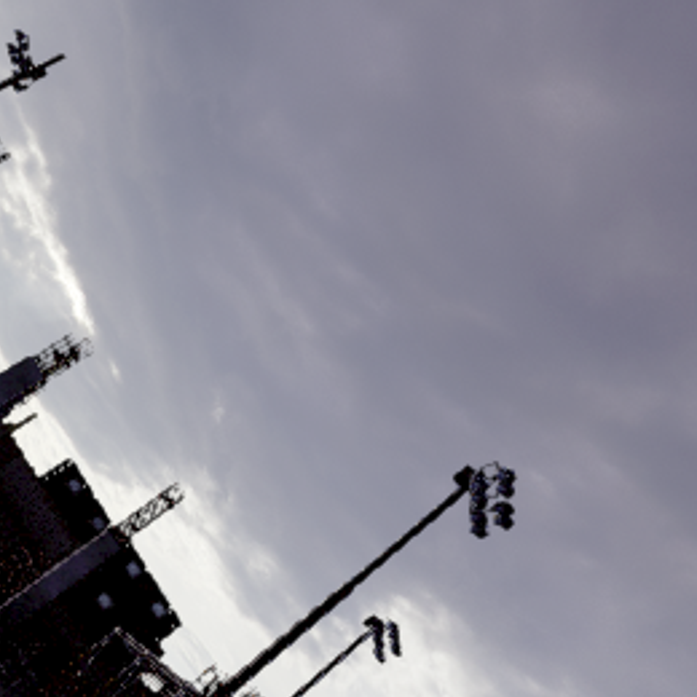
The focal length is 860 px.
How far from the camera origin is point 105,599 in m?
49.2

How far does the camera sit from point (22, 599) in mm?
22542

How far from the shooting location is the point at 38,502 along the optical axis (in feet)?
158

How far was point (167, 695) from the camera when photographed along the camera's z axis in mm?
23543
